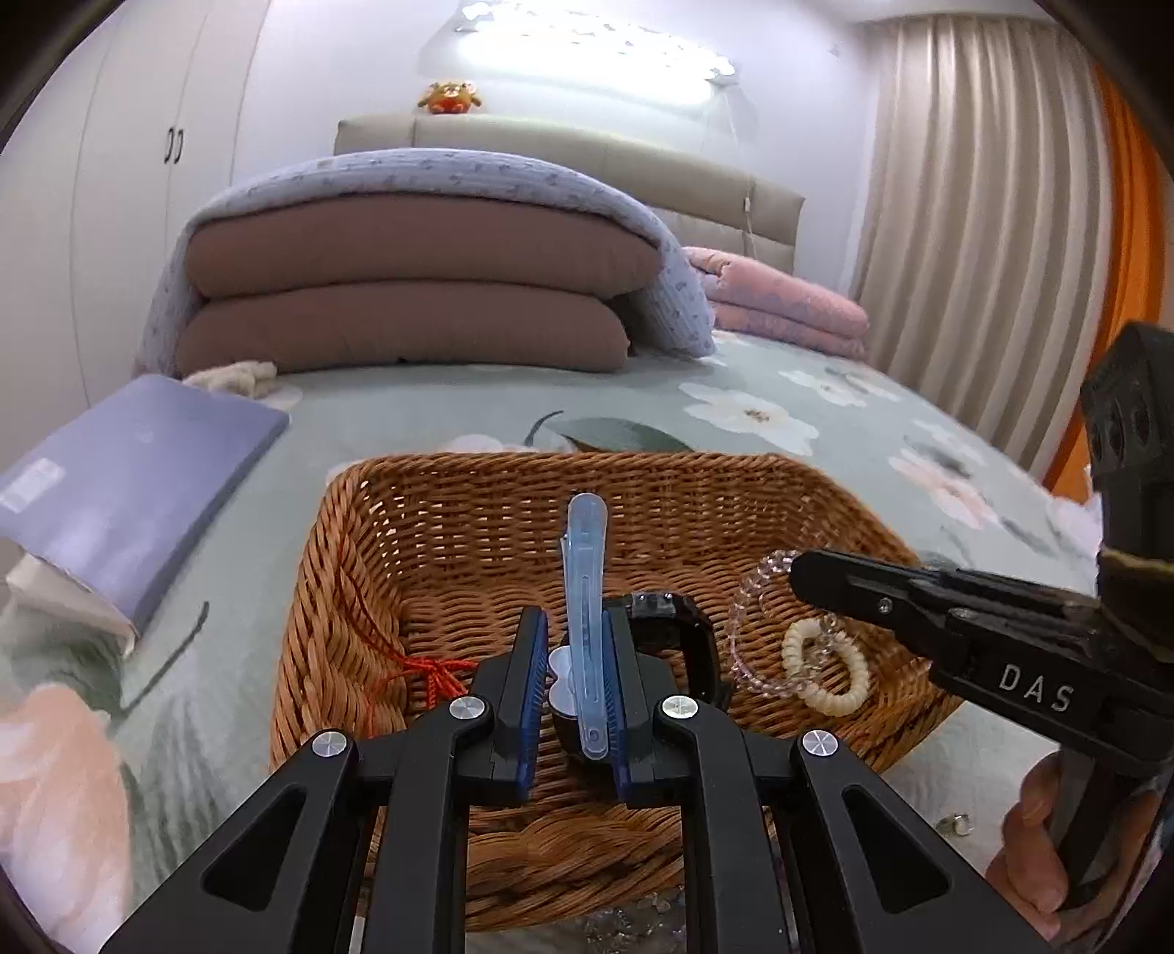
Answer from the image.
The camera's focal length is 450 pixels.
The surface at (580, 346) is 1.3 inches above the bed.
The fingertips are 2.9 inches off the bed.
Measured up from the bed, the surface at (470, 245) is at 6.1 inches.
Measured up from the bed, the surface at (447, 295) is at 3.5 inches.
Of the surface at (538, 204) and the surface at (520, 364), the surface at (538, 204) is higher.
